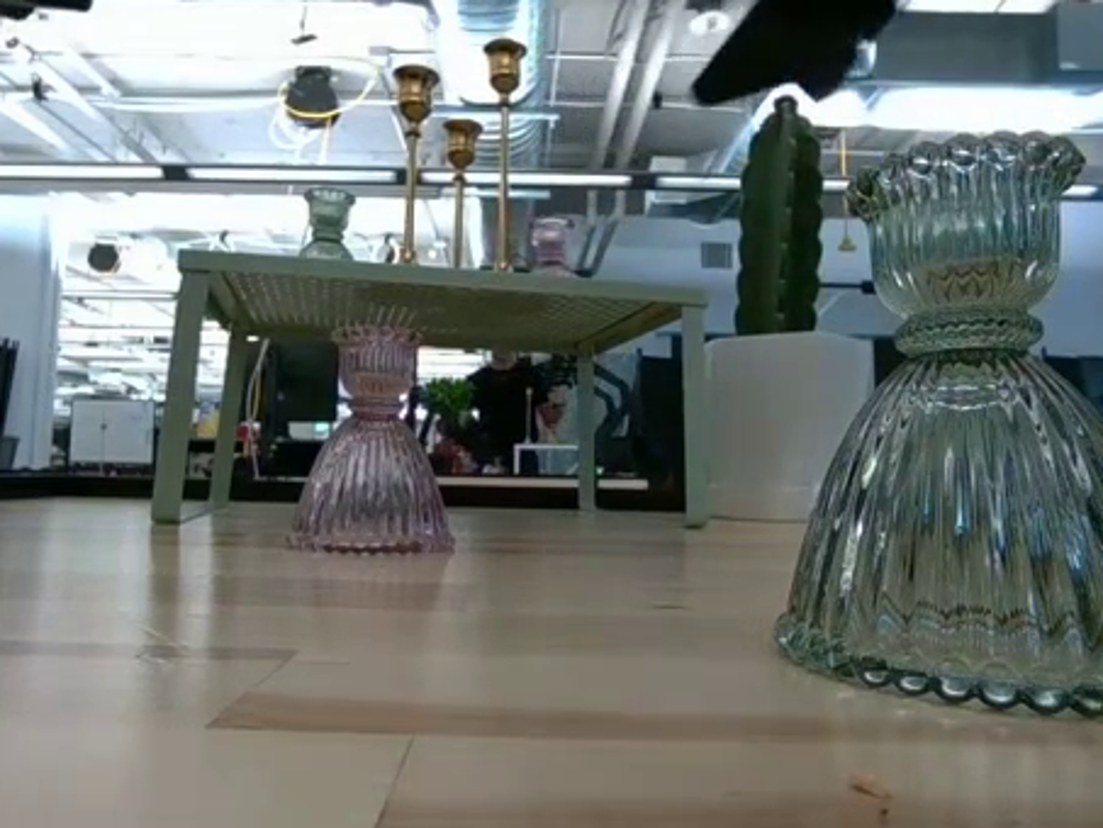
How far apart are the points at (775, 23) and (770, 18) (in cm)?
0.3
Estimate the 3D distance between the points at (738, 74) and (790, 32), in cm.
2.8
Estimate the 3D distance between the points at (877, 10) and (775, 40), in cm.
6.4
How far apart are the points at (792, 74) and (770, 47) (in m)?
0.029
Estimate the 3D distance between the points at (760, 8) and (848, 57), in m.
0.091
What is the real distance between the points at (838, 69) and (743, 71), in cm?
9.0
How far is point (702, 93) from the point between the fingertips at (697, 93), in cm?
0.5
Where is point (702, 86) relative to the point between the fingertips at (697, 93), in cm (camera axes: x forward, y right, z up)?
-0.5, 0.1, 0.2
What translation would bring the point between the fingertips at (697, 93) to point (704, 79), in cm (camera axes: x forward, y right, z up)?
-0.6, 0.2, 0.5
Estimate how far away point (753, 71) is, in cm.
38.0
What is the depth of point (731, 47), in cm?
38.1
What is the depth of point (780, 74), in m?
0.391
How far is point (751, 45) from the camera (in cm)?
37.8
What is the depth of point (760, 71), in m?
0.379
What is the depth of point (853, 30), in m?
0.364
